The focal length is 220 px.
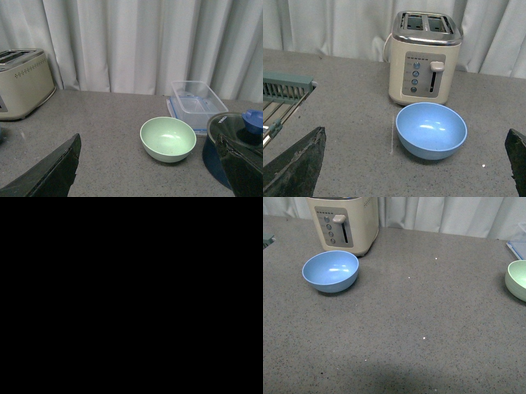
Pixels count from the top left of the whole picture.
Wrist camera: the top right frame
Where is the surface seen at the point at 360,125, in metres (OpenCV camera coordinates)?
(-0.074, 0.058, 0.480)

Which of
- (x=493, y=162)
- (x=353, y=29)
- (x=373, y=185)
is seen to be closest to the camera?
(x=373, y=185)

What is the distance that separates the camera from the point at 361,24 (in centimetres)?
69.6

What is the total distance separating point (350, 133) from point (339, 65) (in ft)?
1.102

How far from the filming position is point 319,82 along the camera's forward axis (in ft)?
2.044

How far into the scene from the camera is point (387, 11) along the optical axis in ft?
2.172

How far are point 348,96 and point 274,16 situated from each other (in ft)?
1.413

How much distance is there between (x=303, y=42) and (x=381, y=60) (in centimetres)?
28.6

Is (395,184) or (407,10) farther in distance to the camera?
(407,10)

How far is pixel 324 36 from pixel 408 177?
58.5 centimetres

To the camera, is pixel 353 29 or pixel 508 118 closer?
pixel 508 118

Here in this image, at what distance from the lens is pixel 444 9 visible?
0.618m

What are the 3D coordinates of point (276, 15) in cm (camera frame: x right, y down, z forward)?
(-40.3, -28.4, 73.2)

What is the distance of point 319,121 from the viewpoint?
0.483 metres

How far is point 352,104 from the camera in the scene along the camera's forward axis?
1.776 ft

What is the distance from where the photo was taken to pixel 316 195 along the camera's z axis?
340mm

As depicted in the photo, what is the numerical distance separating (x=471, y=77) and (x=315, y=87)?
483 millimetres

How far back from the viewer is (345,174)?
37.5 centimetres

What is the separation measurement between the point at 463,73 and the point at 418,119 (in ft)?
1.103

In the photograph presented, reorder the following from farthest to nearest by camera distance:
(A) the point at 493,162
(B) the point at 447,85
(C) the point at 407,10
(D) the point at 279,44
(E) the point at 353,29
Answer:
1. (D) the point at 279,44
2. (E) the point at 353,29
3. (C) the point at 407,10
4. (B) the point at 447,85
5. (A) the point at 493,162

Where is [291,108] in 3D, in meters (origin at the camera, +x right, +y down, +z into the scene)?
(-0.294, 0.027, 0.617)

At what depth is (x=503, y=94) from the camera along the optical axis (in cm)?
62.4

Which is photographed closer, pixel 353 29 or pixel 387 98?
pixel 387 98
